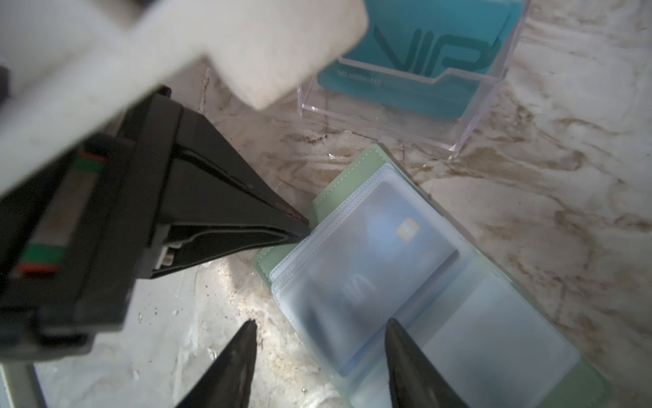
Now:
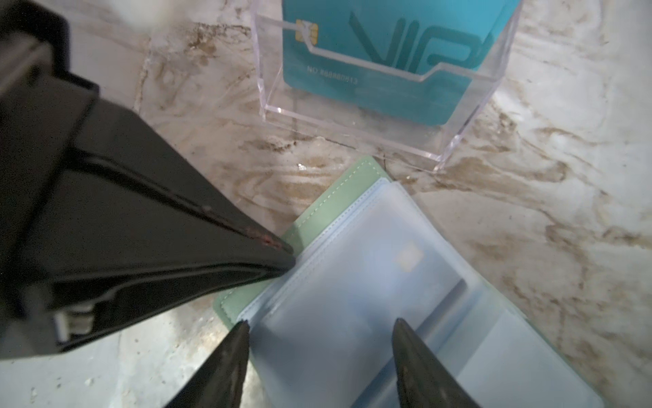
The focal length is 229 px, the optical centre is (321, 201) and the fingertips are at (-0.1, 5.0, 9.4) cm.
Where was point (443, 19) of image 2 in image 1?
[455, 28]
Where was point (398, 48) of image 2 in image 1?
[415, 54]
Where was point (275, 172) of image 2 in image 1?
[309, 160]
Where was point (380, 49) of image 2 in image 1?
[400, 55]
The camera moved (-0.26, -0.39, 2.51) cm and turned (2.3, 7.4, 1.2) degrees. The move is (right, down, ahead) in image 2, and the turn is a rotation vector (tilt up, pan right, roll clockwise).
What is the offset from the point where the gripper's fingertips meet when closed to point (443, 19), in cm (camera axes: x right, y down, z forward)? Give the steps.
Match in image 1: (455, 28)
Lens distortion: small
With the camera's turn undone = (455, 28) rotated by (-2.3, -7.4, -1.2) degrees = (412, 50)
Parallax in x = 412 - 443 = -31 px
Pixels from centre = 412 - 321 = 91 px
Depth = (focal length · move right - pixels from centre · move ahead) / parallax = (229 · (-0.26) - 91 · 2.51) / (-31) = (-59.54 - 228.41) / (-31) = -287.95 / (-31) = 9.3 cm
Right of the camera ≈ 5.0 cm
Down from the camera ≈ -6.9 cm
From the fingertips = (right, down, depth) - fingertips = (5.0, -6.9, 9.3) - (-0.1, 5.0, 9.4) = (5.1, -11.9, -0.1) cm
If I closed now, would that point be between the fingertips? no
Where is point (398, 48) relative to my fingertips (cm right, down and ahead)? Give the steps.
Match in image 1: (415, 54)
Lens distortion: small
With the camera's turn undone = (415, 54) rotated by (-2.3, -7.4, -1.2) degrees = (377, 71)
Parallax in y = 71 - 48 = 23 px
Pixels from centre = 71 - 201 = -130 px
Depth = (focal length · move down - pixels from centre · move ahead) / parallax = (229 · (-0.39) - (-130) · 2.51) / 23 = (-89.31 - (-326.3)) / 23 = 236.99 / 23 = 10.3 cm
Right of the camera ≈ 3.5 cm
Down from the camera ≈ -6.4 cm
From the fingertips = (right, down, depth) - fingertips = (3.5, -6.4, 10.3) - (-0.1, 5.0, 9.4) = (3.6, -11.4, 0.9) cm
If I closed now, would that point be between the fingertips? no
